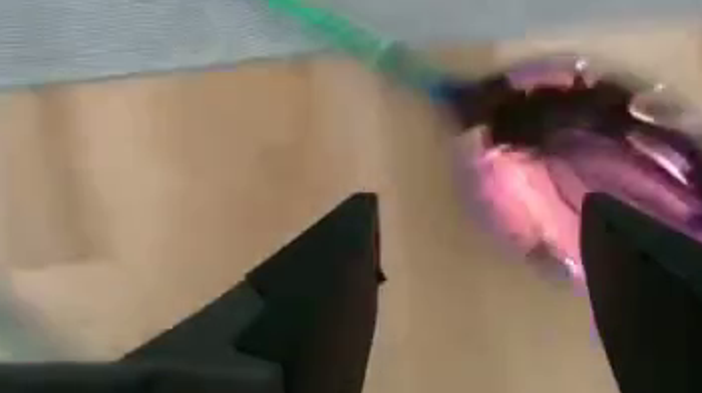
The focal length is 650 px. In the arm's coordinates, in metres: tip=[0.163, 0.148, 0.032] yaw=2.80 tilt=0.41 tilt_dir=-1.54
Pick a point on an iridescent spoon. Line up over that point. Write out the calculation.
Iridescent spoon: at (574, 131)
Going straight down, the gripper lands at: (501, 198)
Offset right in the picture: about 0.017 m
Offset up in the picture: about 0.016 m
Picture right, in the arm's axes = (cos(yaw), sin(yaw)) = (cos(2.80), sin(2.80)) = (-0.942, 0.335)
Picture up, in the arm's axes = (-sin(yaw), cos(yaw)) = (-0.335, -0.942)
Move = offset right * picture right + offset up * picture up = 0.017 * (-0.942, 0.335) + 0.016 * (-0.335, -0.942) = (-0.021, -0.009) m
Target = tip + move = (0.163, 0.148) + (-0.021, -0.009) = (0.142, 0.139) m
Length of the move = sqrt((-0.021)^2 + (-0.009)^2) = 0.023 m
Lined up before moving (within 0.02 m)? 0.023 >= 0.02, so no
